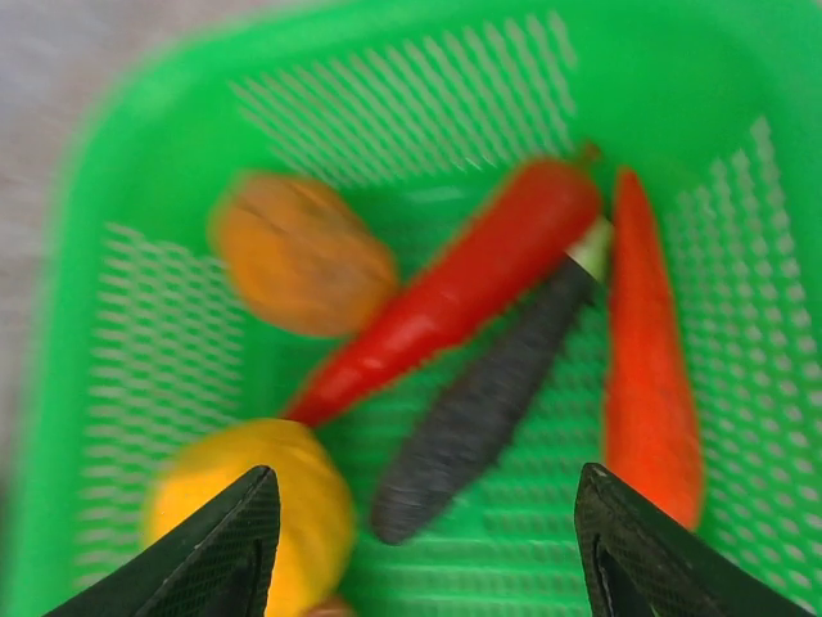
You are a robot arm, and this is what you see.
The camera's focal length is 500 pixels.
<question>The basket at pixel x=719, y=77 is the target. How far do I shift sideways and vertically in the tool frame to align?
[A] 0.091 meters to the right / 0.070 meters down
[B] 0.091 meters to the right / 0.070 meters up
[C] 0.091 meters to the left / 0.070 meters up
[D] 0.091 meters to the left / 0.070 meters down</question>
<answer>[B] 0.091 meters to the right / 0.070 meters up</answer>
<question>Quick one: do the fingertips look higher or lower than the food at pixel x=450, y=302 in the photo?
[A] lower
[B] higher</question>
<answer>[A] lower</answer>
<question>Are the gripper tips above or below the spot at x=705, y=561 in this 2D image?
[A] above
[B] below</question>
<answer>[A] above</answer>
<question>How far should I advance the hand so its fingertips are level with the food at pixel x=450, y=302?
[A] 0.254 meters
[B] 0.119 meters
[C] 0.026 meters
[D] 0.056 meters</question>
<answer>[B] 0.119 meters</answer>
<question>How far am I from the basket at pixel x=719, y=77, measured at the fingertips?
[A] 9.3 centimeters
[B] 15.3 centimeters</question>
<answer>[B] 15.3 centimeters</answer>
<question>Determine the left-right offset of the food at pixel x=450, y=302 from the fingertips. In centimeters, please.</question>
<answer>1.1 centimeters to the right.</answer>
